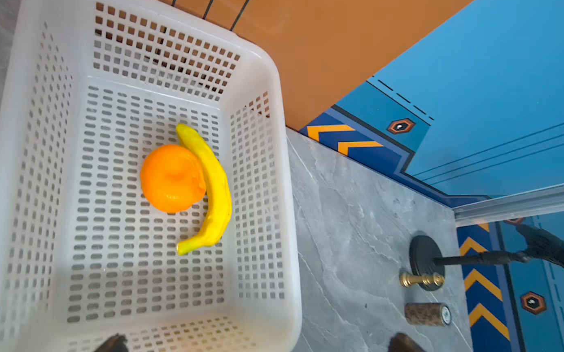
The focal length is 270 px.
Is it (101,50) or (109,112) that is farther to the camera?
(109,112)

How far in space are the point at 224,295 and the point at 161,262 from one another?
0.09 metres

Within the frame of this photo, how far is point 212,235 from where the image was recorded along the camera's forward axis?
33.4cm

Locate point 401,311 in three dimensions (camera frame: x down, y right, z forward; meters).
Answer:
(0.256, 0.236, 0.552)

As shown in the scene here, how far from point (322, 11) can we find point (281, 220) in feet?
0.78

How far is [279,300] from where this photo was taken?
302mm

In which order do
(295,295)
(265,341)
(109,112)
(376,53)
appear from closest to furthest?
(265,341) < (295,295) < (109,112) < (376,53)

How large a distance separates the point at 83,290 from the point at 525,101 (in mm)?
650

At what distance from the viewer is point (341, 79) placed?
1.428 feet

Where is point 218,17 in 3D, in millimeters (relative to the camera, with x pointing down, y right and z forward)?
(-188, -82, 355)

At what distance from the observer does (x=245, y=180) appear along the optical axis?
37.5 cm

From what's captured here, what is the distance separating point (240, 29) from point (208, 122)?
12.7 cm

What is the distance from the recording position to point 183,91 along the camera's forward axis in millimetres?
390

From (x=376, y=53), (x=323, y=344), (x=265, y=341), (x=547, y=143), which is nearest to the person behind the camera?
(x=265, y=341)

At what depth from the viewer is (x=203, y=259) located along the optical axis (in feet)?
1.13

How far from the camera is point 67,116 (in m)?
0.29

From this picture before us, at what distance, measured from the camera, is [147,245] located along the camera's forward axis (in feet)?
1.04

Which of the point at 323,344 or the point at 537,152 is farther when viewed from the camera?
the point at 537,152

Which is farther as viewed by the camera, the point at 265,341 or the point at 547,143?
the point at 547,143

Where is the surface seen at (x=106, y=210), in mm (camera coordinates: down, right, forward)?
(38, -202, 296)

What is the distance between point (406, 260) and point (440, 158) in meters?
0.22

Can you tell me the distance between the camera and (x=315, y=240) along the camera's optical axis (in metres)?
0.48

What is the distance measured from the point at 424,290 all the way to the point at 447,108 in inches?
14.51
